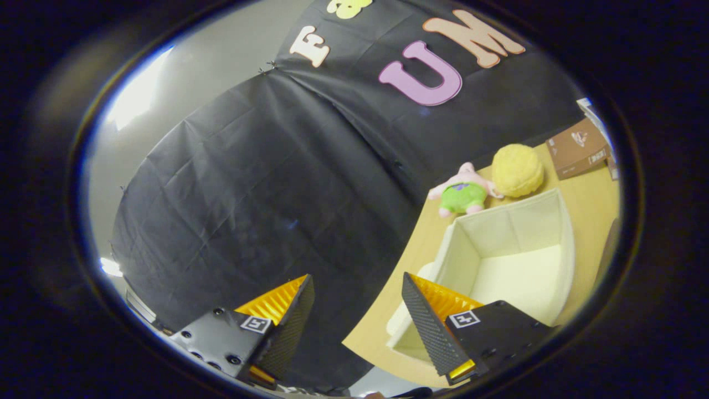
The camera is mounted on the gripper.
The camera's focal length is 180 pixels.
How far does the camera sit from the spot at column 359, row 165?
=> 0.867 m
In terms of distance from the camera, does the spot at column 247, row 172 exceed the spot at column 349, row 293?
=> Nope
What distance separates the spot at column 334, row 177 from the camera?
=> 0.826 m
How far back from the lens is the spot at column 344, row 75?
=> 0.688 m
Give me the direct distance from the spot at column 294, row 218 to the spot at column 344, row 75.
=> 0.852 m
Give the depth of the spot at column 308, row 265 relative to the camera.
=> 0.731 m
